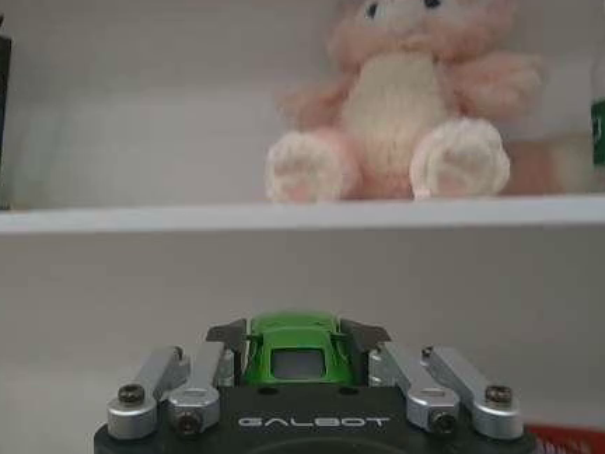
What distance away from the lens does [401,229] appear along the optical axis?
0.637 m

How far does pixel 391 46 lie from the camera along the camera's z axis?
52.7 cm

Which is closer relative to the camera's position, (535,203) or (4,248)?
(535,203)

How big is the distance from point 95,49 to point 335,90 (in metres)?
0.363

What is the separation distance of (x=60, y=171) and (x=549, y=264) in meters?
0.616

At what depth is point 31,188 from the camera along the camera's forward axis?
732mm

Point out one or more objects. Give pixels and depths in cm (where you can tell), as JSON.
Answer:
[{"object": "pink plush bear", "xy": [408, 88], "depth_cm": 50.8}, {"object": "toy car", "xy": [298, 348]}]

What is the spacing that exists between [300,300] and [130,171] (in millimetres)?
276

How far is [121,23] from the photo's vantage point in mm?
705

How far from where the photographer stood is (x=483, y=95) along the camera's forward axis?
19.52 inches

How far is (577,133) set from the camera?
554 mm

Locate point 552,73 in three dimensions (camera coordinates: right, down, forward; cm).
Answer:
(27.1, -16.8, 60.7)

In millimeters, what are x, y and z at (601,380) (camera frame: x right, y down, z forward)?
(313, 161, 597)

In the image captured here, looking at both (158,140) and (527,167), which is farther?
(158,140)

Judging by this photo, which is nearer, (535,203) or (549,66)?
(535,203)

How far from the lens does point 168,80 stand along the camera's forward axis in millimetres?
691

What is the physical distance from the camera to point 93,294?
71.4 cm

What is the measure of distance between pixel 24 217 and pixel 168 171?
0.811 ft
